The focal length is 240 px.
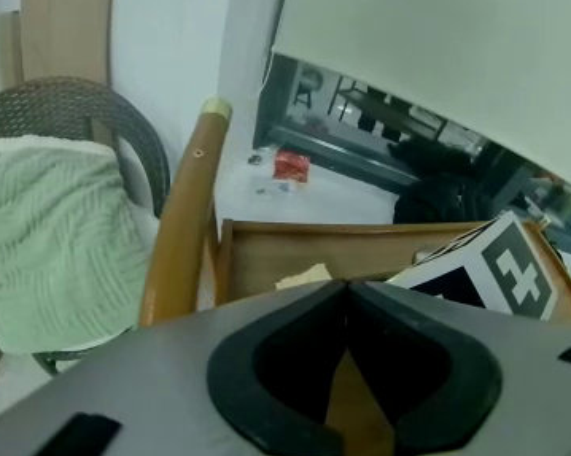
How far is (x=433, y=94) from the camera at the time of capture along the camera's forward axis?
0.456 m

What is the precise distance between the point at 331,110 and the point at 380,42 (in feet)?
3.226

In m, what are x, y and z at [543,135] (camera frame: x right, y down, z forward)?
(0.718, -0.217, 0.401)

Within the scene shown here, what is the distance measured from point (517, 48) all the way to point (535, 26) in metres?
0.074

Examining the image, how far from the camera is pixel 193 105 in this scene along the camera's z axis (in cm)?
48.5

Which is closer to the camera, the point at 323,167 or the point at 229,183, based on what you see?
the point at 229,183

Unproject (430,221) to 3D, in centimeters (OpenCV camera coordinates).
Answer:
(42.8, -0.2, 64.2)

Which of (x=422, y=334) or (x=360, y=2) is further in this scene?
(x=360, y=2)

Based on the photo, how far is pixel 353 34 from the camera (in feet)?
1.383

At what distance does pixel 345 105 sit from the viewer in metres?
1.288

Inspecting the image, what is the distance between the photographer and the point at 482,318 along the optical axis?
2.51 inches

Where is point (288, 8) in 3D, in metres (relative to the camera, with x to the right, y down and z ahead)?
(-0.019, -0.514, 0.426)

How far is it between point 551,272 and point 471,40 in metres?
0.554

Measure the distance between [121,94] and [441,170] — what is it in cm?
112.1

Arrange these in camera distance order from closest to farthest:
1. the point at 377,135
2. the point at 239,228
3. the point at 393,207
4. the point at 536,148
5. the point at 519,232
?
the point at 519,232 → the point at 239,228 → the point at 536,148 → the point at 393,207 → the point at 377,135

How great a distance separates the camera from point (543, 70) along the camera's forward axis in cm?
28.8

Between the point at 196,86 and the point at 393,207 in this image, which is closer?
the point at 196,86

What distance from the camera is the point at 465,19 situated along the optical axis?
299 mm

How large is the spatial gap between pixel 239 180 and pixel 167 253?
62.4cm

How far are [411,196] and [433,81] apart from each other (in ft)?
1.252

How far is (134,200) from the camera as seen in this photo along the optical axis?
895 mm

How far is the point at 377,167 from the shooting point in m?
0.825

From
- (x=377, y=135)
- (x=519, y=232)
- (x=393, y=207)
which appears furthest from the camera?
(x=377, y=135)
